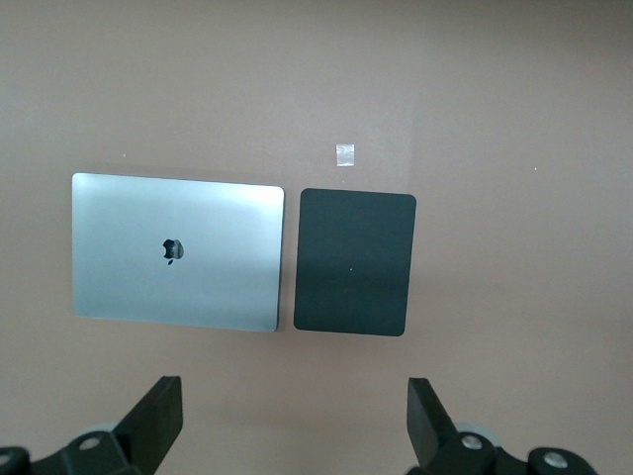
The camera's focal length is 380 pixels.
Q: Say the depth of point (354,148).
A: 0.533 metres
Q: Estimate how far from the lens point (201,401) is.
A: 0.585 metres
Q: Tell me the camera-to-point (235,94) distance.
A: 0.529 metres
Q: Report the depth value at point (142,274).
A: 0.555 metres
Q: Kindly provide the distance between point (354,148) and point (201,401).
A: 0.442 metres
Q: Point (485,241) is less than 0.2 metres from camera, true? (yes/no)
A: no
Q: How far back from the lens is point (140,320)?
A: 0.565 metres
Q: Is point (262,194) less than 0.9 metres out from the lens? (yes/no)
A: yes
